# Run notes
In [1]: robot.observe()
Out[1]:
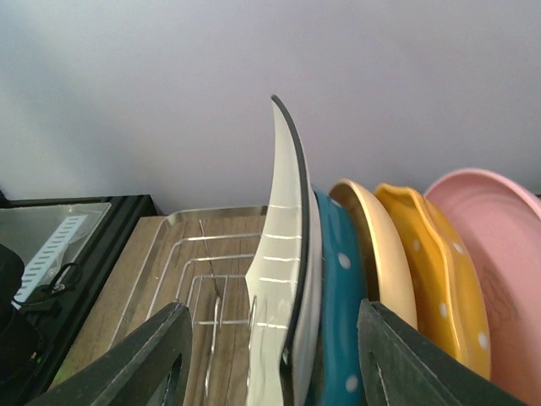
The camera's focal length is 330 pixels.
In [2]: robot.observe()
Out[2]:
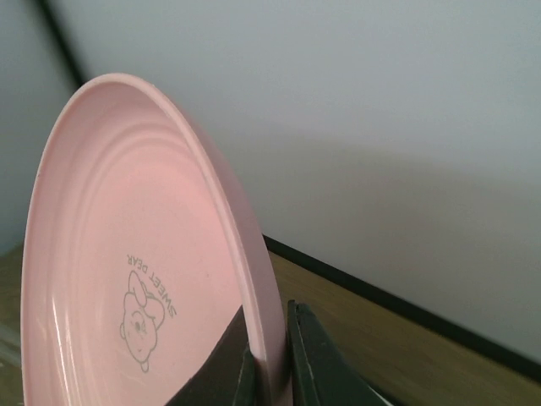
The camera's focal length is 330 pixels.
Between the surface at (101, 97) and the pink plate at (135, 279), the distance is 3.3 inches.
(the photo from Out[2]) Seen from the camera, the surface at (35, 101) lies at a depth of 24.7 inches.
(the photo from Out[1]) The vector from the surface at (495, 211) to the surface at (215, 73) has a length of 15.0 inches.
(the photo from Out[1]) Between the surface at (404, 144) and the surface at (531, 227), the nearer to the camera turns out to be the surface at (531, 227).
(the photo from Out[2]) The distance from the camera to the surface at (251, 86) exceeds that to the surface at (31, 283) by 8.3 inches.
